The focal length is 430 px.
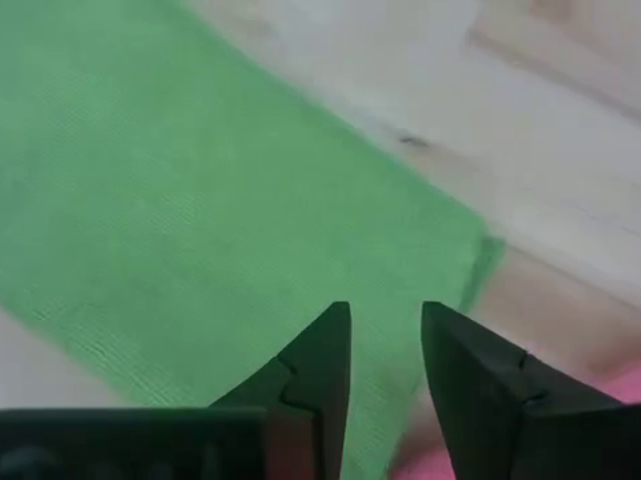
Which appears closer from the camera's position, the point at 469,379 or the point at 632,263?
the point at 469,379

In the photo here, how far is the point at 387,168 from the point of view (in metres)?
0.190

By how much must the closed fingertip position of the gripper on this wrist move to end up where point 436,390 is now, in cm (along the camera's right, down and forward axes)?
(0.8, 1.3, -1.6)

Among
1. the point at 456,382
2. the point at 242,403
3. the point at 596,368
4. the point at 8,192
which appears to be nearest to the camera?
the point at 242,403

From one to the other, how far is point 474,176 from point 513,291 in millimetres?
53

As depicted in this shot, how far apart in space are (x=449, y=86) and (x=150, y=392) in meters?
0.189

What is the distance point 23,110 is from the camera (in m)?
0.202

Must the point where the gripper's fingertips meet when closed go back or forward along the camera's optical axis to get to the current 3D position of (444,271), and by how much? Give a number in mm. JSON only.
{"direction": "forward", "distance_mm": 78}

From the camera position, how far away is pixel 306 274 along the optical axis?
190mm

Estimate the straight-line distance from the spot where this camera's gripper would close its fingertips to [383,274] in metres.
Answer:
0.080

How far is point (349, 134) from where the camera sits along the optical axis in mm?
192

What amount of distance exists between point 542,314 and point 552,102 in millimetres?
95

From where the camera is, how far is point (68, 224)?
0.647 ft

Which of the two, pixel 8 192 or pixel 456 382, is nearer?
pixel 456 382

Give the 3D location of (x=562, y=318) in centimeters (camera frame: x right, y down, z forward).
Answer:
(10.6, 3.4, 18.2)

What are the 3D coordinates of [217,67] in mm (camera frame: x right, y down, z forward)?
(-46, -78, 198)

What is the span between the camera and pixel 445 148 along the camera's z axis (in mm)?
189

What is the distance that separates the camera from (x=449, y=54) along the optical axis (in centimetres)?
19.2

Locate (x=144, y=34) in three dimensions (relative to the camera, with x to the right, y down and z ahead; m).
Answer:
(-0.080, -0.094, 0.201)

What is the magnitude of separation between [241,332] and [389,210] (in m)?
0.084

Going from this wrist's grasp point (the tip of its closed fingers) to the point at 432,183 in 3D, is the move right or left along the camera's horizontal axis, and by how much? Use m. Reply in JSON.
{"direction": "right", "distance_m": 0.033}

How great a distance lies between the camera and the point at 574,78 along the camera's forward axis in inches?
7.39

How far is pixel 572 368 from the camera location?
18.0 centimetres

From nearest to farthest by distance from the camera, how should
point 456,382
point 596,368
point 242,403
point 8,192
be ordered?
point 242,403, point 456,382, point 596,368, point 8,192

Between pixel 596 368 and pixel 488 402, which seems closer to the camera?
pixel 488 402

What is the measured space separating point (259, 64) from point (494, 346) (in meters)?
0.166

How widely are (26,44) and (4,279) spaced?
10.7 cm
